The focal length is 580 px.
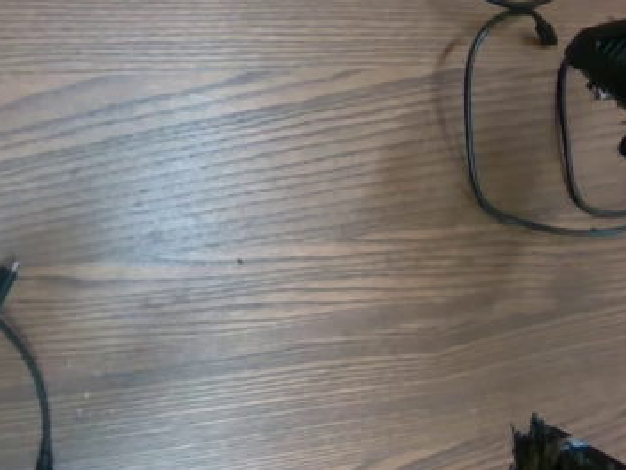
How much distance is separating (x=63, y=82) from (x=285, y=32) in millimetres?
155

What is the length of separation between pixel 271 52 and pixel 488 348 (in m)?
0.275

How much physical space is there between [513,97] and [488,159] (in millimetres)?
55

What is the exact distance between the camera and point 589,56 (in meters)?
0.285

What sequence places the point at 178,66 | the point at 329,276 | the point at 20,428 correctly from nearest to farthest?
the point at 20,428
the point at 178,66
the point at 329,276

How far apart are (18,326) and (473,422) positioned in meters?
0.338

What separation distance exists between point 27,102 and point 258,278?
188 mm

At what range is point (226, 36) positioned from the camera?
1.286ft

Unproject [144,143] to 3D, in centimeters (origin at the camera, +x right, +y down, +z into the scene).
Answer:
(-11.0, -6.0, 37.1)

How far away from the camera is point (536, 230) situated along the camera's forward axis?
478 millimetres

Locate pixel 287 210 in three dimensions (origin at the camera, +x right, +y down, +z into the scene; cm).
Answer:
(-1.9, -1.7, 40.5)

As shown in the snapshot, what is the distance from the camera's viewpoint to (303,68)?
41.1 centimetres

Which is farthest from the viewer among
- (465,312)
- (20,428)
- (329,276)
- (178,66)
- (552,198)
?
(552,198)

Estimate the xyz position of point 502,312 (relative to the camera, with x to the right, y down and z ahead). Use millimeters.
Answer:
(145, 60, 466)

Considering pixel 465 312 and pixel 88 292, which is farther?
pixel 465 312

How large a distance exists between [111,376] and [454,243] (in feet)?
0.876

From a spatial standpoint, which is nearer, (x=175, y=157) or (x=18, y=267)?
(x=18, y=267)

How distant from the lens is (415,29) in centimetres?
44.3

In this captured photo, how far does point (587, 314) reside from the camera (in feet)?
1.625

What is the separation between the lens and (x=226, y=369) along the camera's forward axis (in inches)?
15.26

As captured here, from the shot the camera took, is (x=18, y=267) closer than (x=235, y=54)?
Yes

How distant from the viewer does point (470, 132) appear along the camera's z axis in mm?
456

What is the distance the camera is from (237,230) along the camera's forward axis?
392 millimetres
